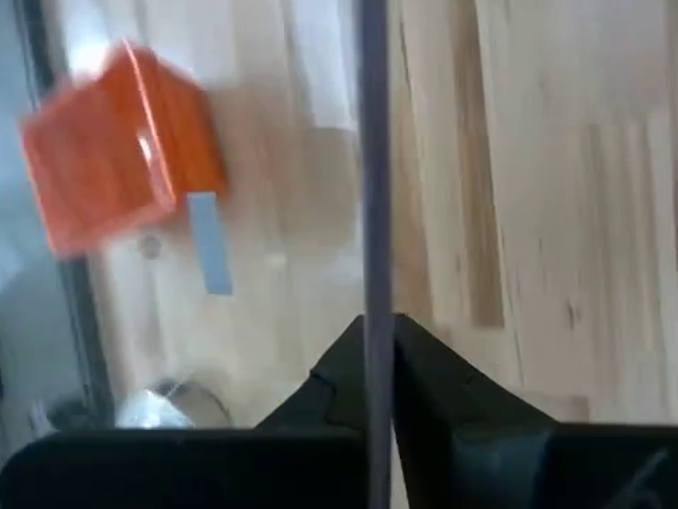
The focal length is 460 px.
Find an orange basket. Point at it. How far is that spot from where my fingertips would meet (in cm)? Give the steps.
Where the fingertips would meet: at (386, 338), depth ~ 11.0 cm
Orange basket: at (119, 135), depth ~ 40.0 cm
Forward = object depth - fingertip depth = 40.0 - 11.0 = 29.0 cm
Right of the fingertips ~ -20.7 cm
Down from the fingertips ~ -12.8 cm
Distance = sqrt(forward**2 + right**2 + down**2) = sqrt(29.0**2 + (-20.7)**2 + (-12.8)**2) = 37.9 cm
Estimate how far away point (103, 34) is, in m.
0.412
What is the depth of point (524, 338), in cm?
28.1
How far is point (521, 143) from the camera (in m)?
0.264
